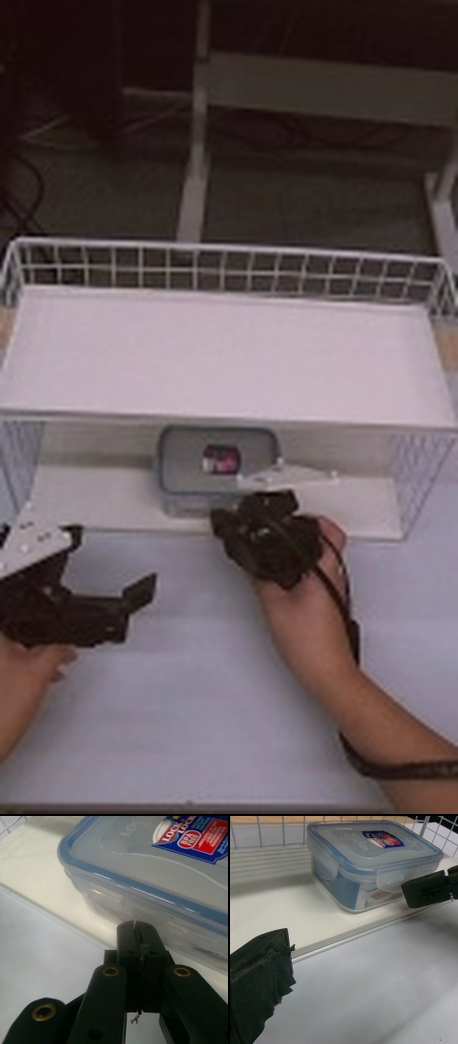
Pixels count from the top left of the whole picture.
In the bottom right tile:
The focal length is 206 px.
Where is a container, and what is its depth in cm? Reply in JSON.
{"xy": [372, 861], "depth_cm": 17.0}
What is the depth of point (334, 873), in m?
0.177
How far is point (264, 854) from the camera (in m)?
0.230
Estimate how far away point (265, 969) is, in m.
0.071
